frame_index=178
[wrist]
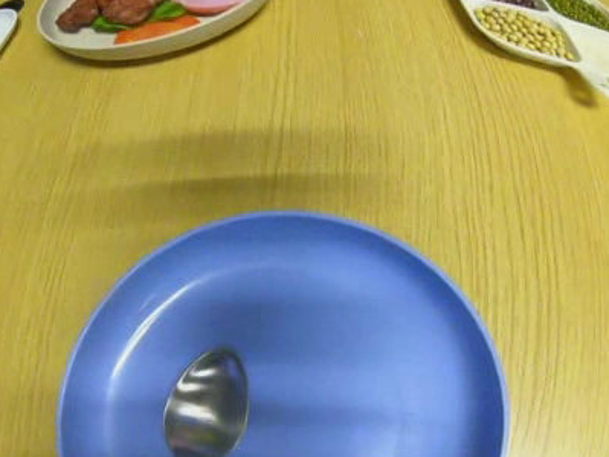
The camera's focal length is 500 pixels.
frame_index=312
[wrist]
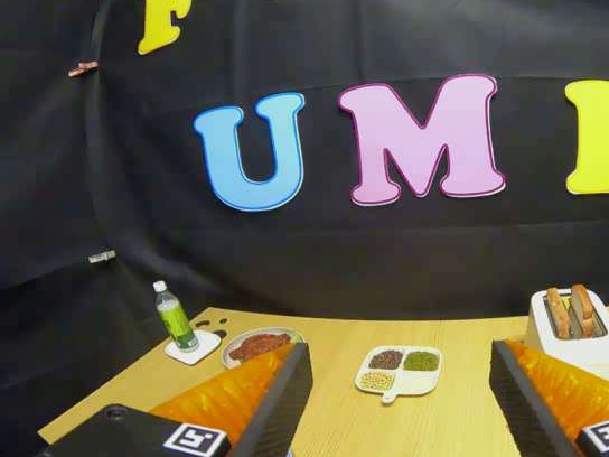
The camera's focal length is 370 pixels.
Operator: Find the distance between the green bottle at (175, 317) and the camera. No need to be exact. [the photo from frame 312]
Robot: Around 852 millimeters.
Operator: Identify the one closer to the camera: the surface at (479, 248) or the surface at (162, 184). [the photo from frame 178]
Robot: I'd say the surface at (479, 248).
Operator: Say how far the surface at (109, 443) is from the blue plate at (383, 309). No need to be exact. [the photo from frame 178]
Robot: Close to 154 millimeters.
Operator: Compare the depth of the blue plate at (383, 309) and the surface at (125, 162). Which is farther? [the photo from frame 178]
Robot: The surface at (125, 162) is farther.
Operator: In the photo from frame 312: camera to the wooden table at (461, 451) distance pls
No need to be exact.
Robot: About 407 millimeters.
